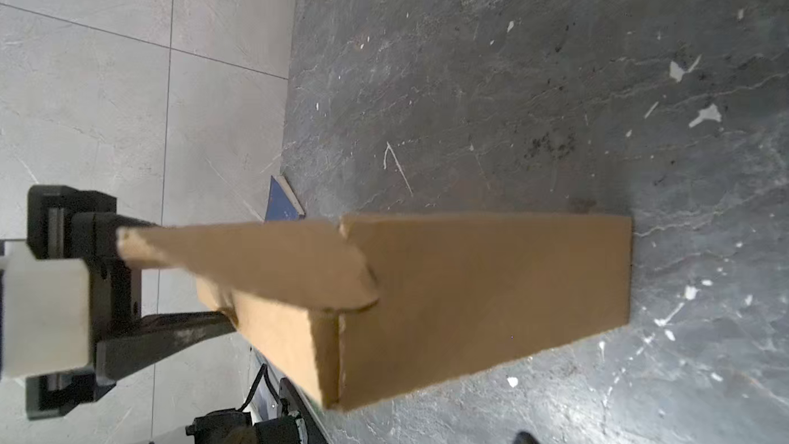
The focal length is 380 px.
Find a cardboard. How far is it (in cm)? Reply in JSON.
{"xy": [467, 316], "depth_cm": 13.1}
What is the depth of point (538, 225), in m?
0.150
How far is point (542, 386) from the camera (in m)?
0.228
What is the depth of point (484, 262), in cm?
13.4
